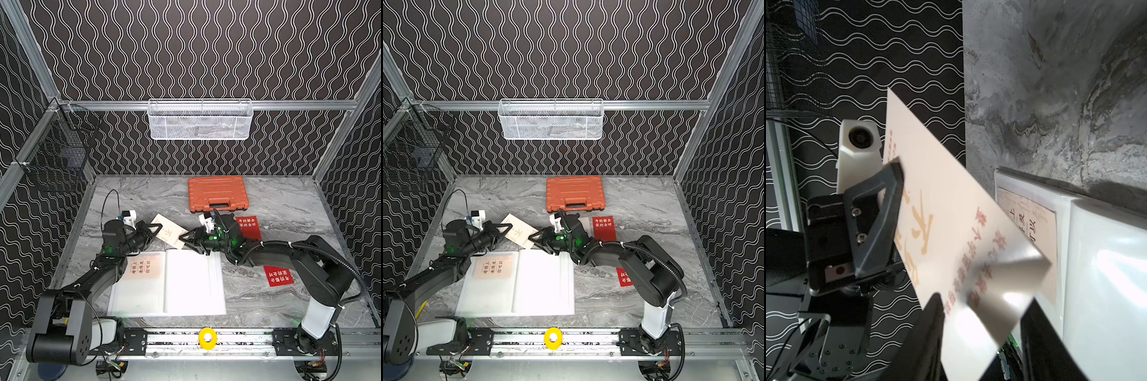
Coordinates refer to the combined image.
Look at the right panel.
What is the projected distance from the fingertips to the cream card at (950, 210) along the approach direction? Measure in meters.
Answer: About 0.022 meters along the axis.
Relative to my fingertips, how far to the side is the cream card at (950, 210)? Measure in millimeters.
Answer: My estimate is 16 millimeters left.
